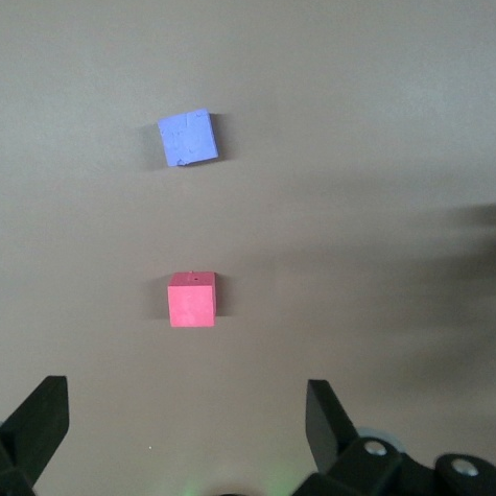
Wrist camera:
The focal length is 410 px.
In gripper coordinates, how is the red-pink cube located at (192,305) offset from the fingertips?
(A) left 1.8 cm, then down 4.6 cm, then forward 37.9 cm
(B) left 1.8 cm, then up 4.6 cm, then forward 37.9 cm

A

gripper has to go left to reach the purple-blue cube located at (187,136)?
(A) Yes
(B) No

A

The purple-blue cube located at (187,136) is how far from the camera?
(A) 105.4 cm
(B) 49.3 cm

B

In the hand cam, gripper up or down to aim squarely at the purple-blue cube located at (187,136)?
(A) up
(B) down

A

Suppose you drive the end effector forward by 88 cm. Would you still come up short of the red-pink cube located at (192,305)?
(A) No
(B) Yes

A

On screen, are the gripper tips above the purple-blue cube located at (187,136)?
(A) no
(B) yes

A

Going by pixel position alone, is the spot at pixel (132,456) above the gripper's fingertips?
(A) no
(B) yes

A

